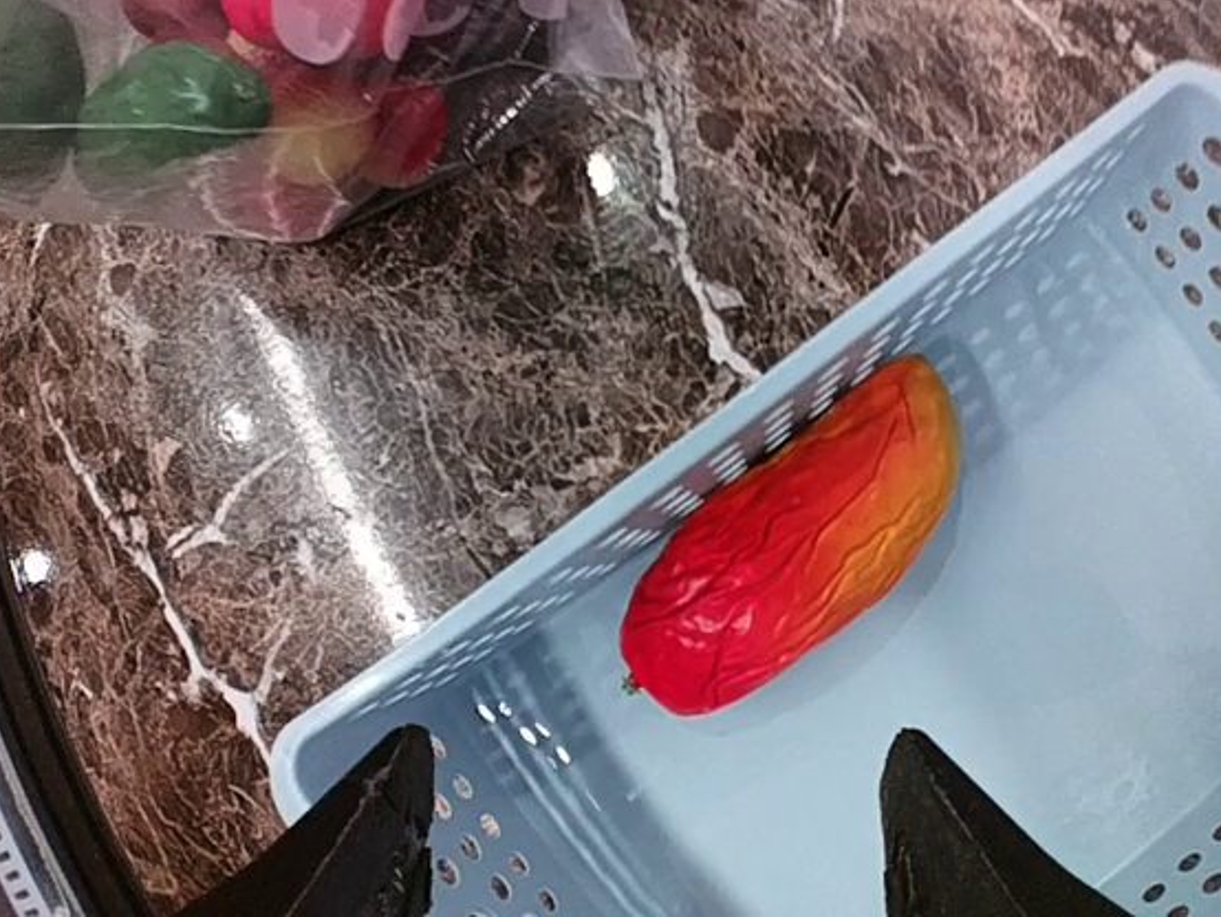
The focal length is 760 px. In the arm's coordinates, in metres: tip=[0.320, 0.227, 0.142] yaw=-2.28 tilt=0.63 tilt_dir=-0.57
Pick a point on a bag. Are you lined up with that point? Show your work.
Bag: pixel (252, 47)
Spot straight below the gripper: (695, 661)
Offset right in the image ~ -0.101 m
Offset up in the image ~ 0.144 m
Image right, in the arm's axes = (cos(yaw), sin(yaw)) = (cos(-2.28), sin(-2.28)) = (-0.651, -0.759)
Image up, in the arm's axes = (-sin(yaw), cos(yaw)) = (0.759, -0.651)
Move = offset right * image right + offset up * image up = -0.101 * (-0.651, -0.759) + 0.144 * (0.759, -0.651) = (0.175, -0.017) m
New position = tip + move = (0.320, 0.227) + (0.175, -0.017) = (0.495, 0.210) m
Length of the move = sqrt(0.175**2 + (-0.017)**2) = 0.176 m
Lined up (within 0.02 m)? 0.176 >= 0.02, so no
